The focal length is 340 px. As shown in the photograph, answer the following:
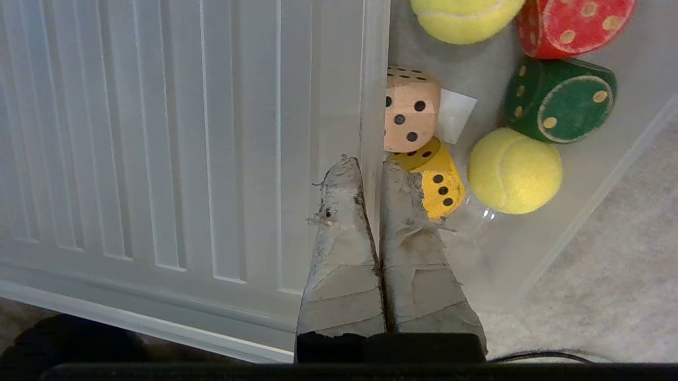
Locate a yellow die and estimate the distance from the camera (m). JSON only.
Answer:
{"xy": [443, 186], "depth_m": 0.253}

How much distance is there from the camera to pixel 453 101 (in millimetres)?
274

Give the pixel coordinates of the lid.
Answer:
[185, 133]

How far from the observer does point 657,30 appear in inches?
8.07

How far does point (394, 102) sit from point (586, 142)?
14.5 centimetres

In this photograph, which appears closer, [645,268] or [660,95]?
[660,95]

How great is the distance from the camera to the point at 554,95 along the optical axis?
213 millimetres

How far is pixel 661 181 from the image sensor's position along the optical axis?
1.001ft

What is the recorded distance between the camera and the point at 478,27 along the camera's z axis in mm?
194

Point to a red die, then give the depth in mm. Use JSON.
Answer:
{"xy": [575, 24], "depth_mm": 192}

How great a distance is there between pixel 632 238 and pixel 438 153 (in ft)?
0.83

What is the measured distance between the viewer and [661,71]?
19.8 centimetres

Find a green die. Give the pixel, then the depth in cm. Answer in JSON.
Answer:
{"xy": [559, 101], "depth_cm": 21.5}

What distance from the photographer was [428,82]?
226 mm

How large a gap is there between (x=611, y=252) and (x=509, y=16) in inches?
11.76

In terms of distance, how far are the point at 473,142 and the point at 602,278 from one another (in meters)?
0.24

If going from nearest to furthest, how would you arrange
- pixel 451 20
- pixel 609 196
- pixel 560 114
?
1. pixel 451 20
2. pixel 560 114
3. pixel 609 196

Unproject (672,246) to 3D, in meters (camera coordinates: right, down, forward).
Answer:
(0.346, 0.054, 0.345)

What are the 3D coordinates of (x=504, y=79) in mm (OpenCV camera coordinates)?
(130, -90, 263)

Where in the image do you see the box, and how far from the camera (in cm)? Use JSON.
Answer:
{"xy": [503, 254], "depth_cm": 32.2}

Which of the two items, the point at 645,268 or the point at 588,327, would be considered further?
the point at 588,327

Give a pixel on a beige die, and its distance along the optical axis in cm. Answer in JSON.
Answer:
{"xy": [410, 108], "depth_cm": 22.6}

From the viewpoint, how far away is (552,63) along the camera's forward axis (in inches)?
8.55
